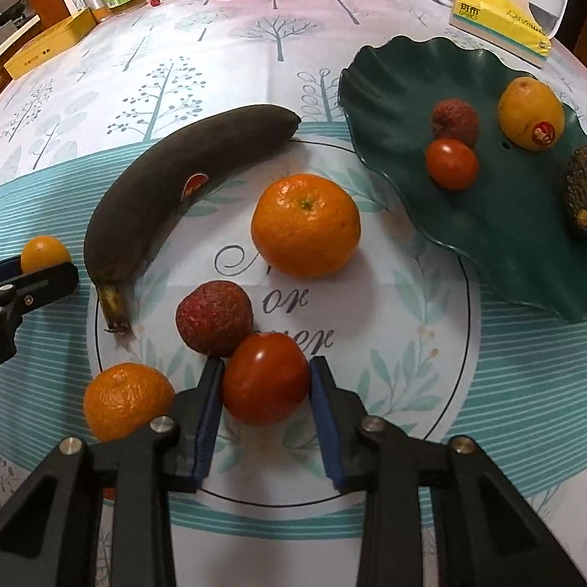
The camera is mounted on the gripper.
### Would a 0.015 m slot accommodate the tomato near (265, 382) widthwise?
Options: Yes | No
No

### How wide do my fingers need to spread to hold the small orange fruit near (305, 229)?
Options: 0.078 m | 0.044 m | 0.014 m | 0.025 m
0.044 m

### Which object, the tomato near (265, 382) or the dark green scalloped bowl, has more distance to the camera?
Options: the dark green scalloped bowl | the tomato
the dark green scalloped bowl

### The small orange fruit near (305, 229) — depth?
Options: 0.171 m | 0.115 m | 0.254 m
0.115 m

